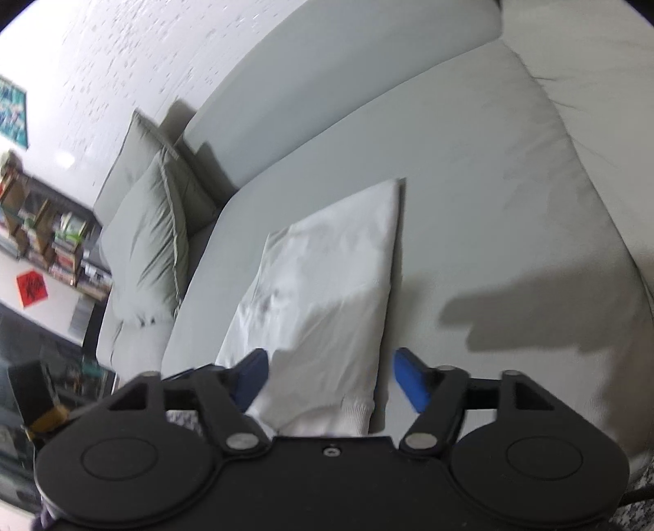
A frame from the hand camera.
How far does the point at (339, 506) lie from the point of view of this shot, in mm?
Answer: about 40 millimeters
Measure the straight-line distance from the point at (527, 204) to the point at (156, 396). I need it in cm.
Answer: about 28.0 centimeters
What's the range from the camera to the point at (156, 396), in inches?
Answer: about 2.8 inches
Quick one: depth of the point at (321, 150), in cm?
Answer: about 54.2 centimeters
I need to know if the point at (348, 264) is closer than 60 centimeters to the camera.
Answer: yes
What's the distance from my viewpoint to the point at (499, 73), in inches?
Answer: about 12.3 inches
